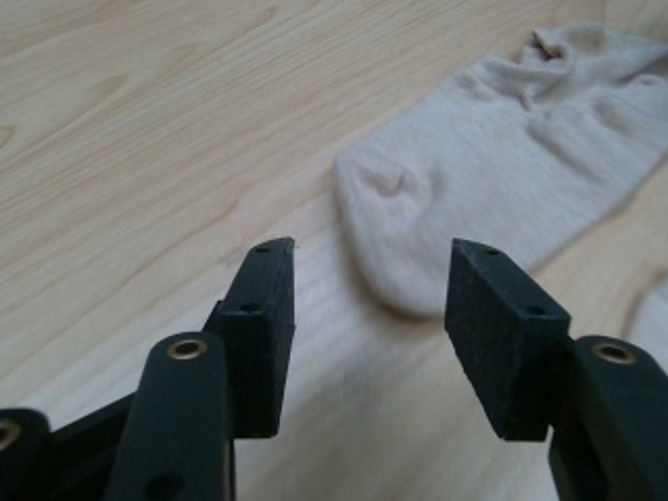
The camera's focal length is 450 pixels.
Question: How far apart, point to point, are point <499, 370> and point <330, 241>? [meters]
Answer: 0.09 meters.

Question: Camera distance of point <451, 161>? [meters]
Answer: 0.17 meters.

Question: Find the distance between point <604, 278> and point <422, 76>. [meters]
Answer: 0.11 meters.

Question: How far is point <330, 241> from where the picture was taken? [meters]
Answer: 0.15 meters.

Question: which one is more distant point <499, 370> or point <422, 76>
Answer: Point <422, 76>.

